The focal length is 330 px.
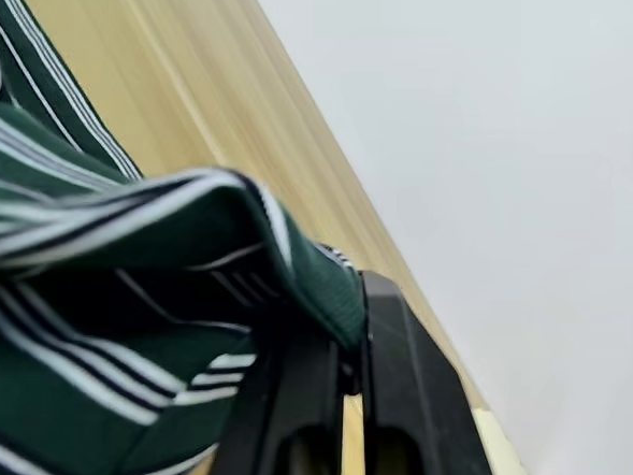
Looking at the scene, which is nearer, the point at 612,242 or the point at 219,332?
the point at 219,332

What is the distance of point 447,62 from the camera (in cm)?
50.1

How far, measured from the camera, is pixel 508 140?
1.603ft

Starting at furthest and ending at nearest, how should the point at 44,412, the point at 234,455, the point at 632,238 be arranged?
the point at 632,238, the point at 44,412, the point at 234,455

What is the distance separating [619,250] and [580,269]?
55 mm

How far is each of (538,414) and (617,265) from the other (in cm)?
27.2

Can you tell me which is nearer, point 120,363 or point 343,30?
point 120,363

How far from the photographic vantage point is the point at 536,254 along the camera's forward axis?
1.624ft

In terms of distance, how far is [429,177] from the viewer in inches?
20.85

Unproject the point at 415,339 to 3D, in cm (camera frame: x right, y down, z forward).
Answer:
(1.9, 2.0, 6.2)

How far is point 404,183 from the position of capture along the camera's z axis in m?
0.542

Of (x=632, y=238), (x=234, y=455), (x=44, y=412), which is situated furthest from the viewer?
(x=632, y=238)

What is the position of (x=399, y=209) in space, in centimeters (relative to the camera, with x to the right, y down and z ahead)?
(14.1, -4.8, 55.5)

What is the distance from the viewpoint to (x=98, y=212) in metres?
0.069

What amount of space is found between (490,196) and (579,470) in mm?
499

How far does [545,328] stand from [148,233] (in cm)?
60.8

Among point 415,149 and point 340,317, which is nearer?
point 340,317

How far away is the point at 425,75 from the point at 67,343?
1.836 feet

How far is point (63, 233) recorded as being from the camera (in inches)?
2.68

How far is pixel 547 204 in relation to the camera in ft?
1.584

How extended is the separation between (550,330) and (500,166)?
0.271 m

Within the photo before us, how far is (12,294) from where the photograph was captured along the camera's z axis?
0.077 meters

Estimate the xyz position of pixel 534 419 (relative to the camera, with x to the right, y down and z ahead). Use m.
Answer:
(0.370, 0.310, 0.532)
